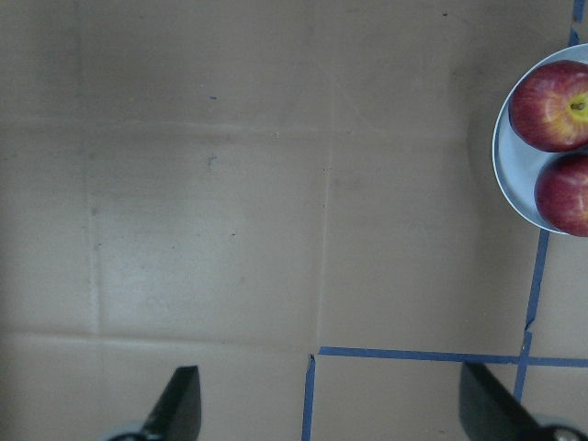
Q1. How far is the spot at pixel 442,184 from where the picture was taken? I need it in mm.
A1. 439 mm.

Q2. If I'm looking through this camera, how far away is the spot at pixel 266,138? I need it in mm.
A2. 433 mm.

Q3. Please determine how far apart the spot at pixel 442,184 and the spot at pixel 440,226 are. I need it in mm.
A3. 44 mm.

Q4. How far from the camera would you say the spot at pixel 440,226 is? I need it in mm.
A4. 447 mm.

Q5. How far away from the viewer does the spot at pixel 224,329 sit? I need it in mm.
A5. 473 mm.

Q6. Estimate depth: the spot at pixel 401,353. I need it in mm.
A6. 475 mm.

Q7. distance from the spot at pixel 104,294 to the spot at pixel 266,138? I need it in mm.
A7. 247 mm.

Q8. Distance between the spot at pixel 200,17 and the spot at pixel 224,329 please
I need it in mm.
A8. 323 mm.

